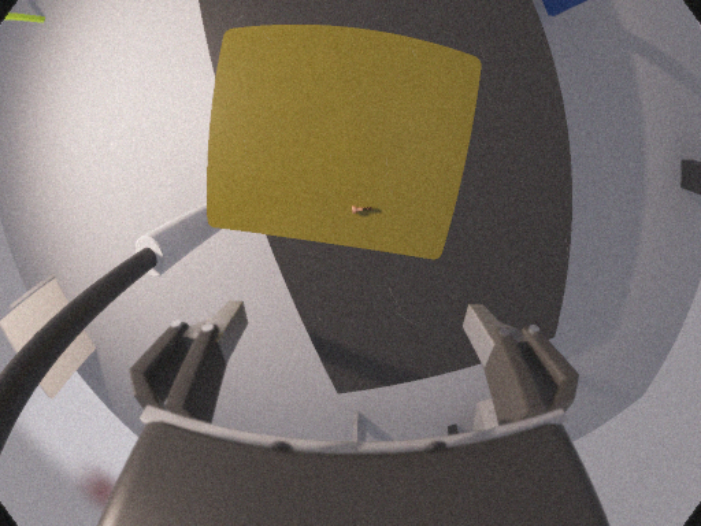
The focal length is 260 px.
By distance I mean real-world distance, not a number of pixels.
### What's the straight distance from the spot at (375, 370) over to the spot at (447, 186)?
About 40.2cm.

### Between the spot at (180, 267) and the spot at (289, 421), what's the distance?
About 147.7cm.

### Which is more close to camera, the spot at (180, 267) or the spot at (338, 178)?
The spot at (338, 178).

### depth from camera for the spot at (486, 218)
About 39.5cm.

### Quick one: depth of the spot at (278, 100)?
About 32.8cm.

### For this image, determine the depth of the spot at (375, 370).
About 54.4cm.

### How much is the distance from the spot at (278, 100) to the spot at (486, 218)?
About 37.7cm.

### Does the spot at (447, 186) appear deeper in the image than the spot at (289, 421)?
No.

